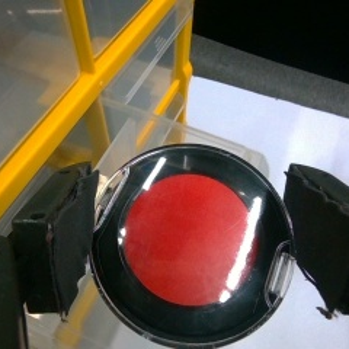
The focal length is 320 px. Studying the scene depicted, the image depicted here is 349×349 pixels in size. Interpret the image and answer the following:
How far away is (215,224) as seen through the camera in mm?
83

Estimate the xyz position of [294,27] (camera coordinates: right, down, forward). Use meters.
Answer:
(0.454, -0.561, 1.214)

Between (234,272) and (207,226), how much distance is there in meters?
0.013

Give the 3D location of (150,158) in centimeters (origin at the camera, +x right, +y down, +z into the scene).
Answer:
(-0.7, -0.4, 8.9)

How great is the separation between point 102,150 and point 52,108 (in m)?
0.067

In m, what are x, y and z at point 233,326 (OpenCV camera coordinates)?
(0.014, 0.035, 0.074)

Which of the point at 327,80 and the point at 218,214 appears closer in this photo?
the point at 218,214

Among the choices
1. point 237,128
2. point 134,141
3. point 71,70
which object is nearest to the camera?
point 71,70

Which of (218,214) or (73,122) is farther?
(73,122)

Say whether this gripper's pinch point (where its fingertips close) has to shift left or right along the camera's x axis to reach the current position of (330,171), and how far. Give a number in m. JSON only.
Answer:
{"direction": "right", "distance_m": 0.190}

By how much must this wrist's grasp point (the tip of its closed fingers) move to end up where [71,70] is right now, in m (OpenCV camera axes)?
(-0.055, -0.059, 0.039)

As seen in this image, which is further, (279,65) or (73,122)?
(279,65)

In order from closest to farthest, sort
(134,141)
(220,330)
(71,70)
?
1. (220,330)
2. (71,70)
3. (134,141)

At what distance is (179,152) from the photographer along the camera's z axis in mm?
91

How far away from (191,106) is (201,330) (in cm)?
40.2

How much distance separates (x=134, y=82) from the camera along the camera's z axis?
0.192m

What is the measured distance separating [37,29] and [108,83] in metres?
0.055

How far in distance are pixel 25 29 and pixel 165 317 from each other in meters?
0.114

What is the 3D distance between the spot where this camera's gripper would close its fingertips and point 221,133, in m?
0.325

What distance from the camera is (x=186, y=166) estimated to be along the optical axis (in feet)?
0.293

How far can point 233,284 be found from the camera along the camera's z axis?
0.078 metres

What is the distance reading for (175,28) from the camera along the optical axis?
0.733 feet

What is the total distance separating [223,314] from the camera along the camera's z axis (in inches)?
2.94

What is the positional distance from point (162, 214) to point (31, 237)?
0.033 metres

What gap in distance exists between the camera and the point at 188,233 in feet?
0.269

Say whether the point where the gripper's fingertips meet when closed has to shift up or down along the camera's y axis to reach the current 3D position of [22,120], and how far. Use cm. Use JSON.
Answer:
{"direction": "up", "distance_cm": 3.1}

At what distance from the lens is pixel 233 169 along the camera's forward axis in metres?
0.090
